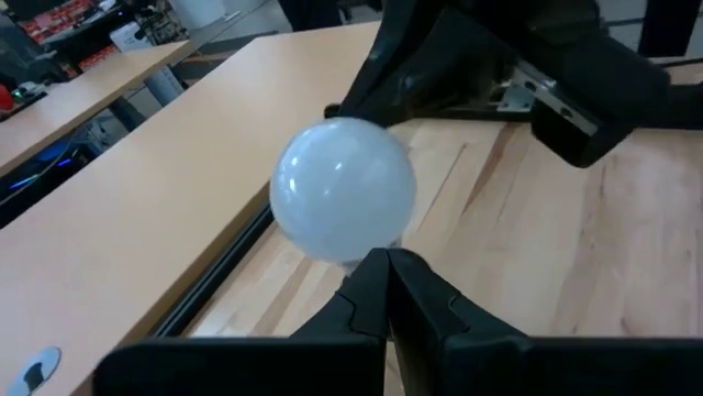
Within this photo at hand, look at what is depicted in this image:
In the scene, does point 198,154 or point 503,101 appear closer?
point 503,101

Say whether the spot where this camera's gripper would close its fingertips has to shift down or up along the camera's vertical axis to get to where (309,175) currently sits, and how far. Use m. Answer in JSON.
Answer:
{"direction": "up", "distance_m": 0.028}

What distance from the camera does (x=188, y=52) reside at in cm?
167.2

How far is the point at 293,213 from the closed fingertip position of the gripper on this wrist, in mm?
43

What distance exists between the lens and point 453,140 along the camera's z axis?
0.59 m

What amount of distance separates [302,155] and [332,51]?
1032 mm

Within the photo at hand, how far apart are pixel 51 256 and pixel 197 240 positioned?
0.40 meters

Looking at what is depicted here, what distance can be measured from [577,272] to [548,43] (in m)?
0.30

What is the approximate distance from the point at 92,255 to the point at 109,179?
0.33 m

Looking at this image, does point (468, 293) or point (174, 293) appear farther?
point (174, 293)

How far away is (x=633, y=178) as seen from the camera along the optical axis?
0.43 metres

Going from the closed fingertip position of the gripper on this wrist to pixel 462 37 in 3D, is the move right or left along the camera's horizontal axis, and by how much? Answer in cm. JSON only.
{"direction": "right", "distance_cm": 3.7}

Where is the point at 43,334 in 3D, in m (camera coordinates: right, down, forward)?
(-0.510, 0.219, 0.577)

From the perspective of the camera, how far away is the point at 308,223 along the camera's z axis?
132 mm

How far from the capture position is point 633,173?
43.6cm

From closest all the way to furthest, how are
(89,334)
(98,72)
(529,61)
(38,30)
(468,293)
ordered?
(529,61) → (468,293) → (89,334) → (98,72) → (38,30)

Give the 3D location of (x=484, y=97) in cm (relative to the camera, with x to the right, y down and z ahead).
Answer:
(6.7, -5.3, 18.3)

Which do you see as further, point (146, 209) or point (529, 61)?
point (146, 209)

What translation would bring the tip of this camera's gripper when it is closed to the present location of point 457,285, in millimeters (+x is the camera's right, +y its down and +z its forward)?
(108, 78, 298)

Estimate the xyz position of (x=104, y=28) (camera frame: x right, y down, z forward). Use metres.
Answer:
(-1.711, -1.182, 2.409)

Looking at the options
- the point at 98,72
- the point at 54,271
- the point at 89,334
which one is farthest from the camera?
the point at 98,72

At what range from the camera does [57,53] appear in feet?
8.16

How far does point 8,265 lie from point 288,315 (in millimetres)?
759

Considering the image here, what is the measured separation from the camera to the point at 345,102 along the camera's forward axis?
0.18 m

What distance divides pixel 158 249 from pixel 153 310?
0.14 meters

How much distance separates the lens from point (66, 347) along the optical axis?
0.54m

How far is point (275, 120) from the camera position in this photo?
2.821 feet
